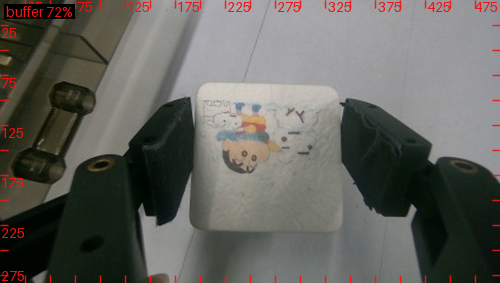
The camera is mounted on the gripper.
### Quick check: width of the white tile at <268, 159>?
2.0 in

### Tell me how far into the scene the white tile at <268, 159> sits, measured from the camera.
3.5 in

